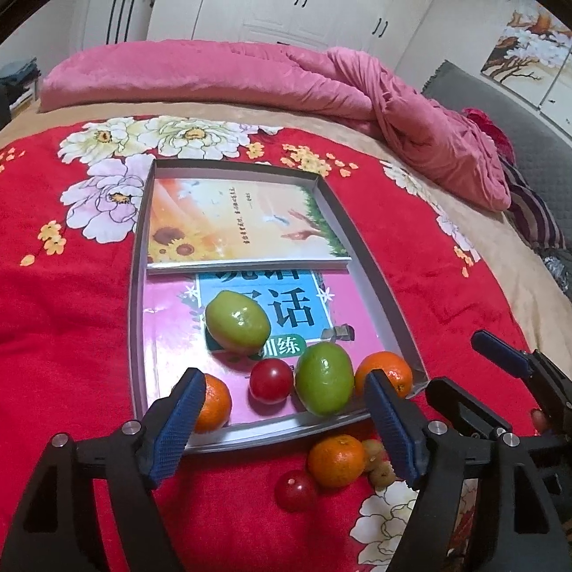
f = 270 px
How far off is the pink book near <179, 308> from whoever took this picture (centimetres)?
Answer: about 20.6cm
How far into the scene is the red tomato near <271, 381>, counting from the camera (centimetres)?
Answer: about 17.1cm
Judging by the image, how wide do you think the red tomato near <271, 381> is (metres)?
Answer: about 0.030m
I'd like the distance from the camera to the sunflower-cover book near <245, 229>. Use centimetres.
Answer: about 26.8cm
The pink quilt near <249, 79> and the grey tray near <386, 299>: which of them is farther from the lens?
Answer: the pink quilt
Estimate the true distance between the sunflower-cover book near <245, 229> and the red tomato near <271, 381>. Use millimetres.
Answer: about 162mm
